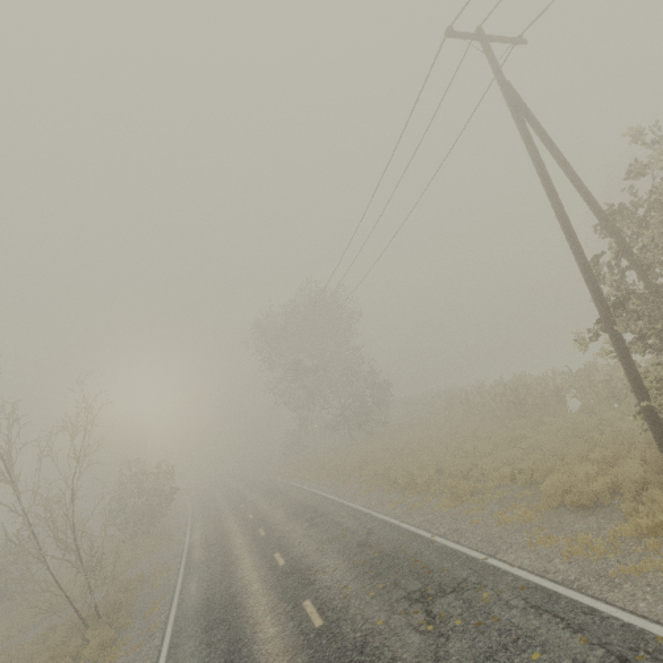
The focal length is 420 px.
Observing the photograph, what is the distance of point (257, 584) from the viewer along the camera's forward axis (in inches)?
496

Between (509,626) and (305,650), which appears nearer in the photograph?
(509,626)

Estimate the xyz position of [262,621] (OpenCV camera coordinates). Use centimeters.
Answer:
(-165, 705, 1006)

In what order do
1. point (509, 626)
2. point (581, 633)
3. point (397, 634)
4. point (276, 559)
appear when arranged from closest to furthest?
1. point (581, 633)
2. point (509, 626)
3. point (397, 634)
4. point (276, 559)

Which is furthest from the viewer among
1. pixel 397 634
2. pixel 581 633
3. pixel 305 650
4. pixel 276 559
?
pixel 276 559

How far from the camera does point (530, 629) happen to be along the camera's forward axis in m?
6.23

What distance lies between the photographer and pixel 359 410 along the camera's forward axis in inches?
1302

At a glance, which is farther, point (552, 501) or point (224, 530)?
point (224, 530)

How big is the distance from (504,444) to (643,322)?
7.76 m

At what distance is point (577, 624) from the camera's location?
5.98 m

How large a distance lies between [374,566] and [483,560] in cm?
295

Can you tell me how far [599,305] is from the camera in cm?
1013

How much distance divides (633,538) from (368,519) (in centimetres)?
859

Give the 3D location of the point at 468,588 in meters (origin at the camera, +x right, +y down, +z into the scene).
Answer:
(2.66, 5.00, 7.97)

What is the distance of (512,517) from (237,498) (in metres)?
25.5

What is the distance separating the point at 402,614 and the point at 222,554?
487 inches

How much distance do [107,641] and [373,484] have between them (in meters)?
11.7

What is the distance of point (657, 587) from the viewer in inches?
249

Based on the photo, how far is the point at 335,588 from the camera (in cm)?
1017

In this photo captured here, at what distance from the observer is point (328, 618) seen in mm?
8869

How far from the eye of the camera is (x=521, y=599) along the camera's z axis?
278 inches

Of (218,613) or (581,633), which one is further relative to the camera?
(218,613)
